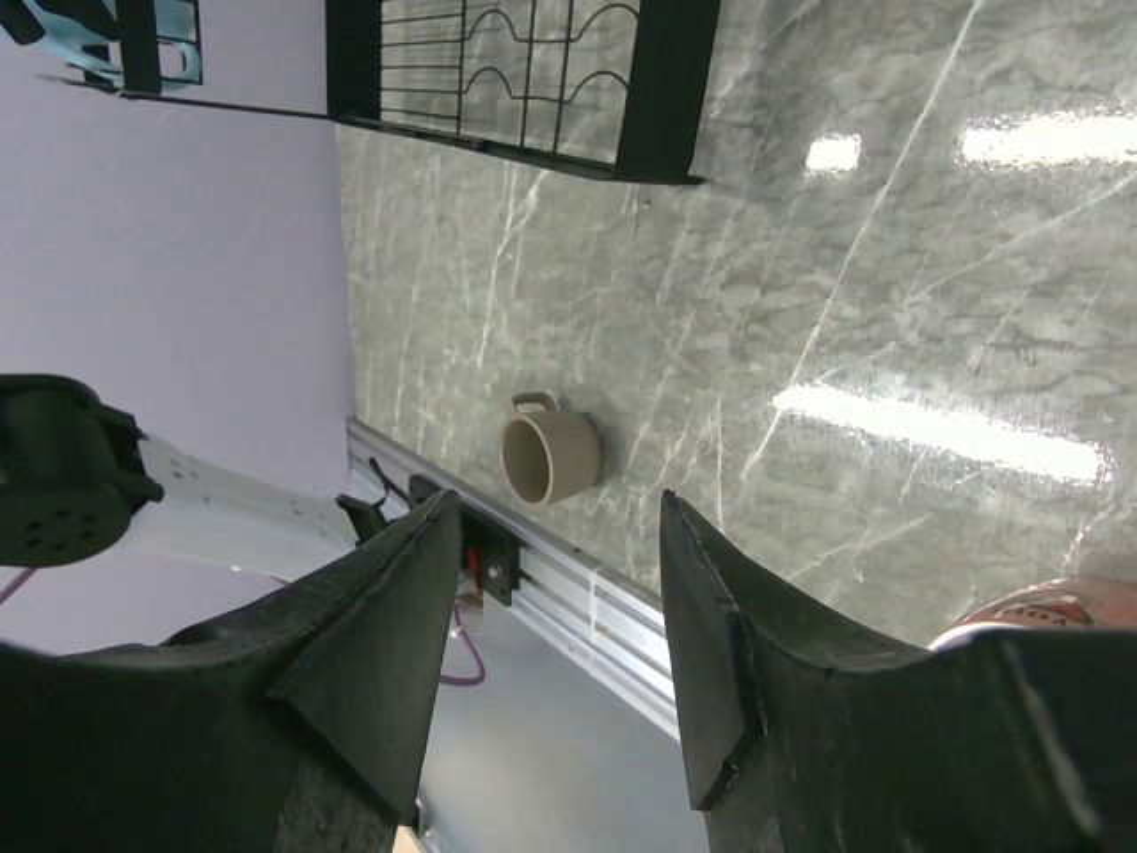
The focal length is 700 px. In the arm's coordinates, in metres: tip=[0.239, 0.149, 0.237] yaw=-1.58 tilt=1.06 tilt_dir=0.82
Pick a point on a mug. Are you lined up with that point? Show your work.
Mug: at (551, 445)
Spot straight below the gripper: (1016, 386)
Gap right in the picture ≈ -0.252 m
Gap up in the picture ≈ -0.072 m
Picture right, in the arm's axes = (cos(yaw), sin(yaw)) = (cos(-1.58), sin(-1.58)) = (-0.009, -1.000)
Picture up, in the arm's axes = (-sin(yaw), cos(yaw)) = (1.000, -0.009)
Move = gap right × picture right + gap up × picture up = -0.252 × (-0.009, -1.000) + (-0.072) × (1.000, -0.009) = (-0.070, 0.253) m
New position = tip + move = (0.239, 0.149) + (-0.070, 0.253) = (0.169, 0.402) m
Length of the move = √((-0.070)² + 0.253²) = 0.263 m
Lined up (within 0.02 m)? 0.263 ≥ 0.02, so no
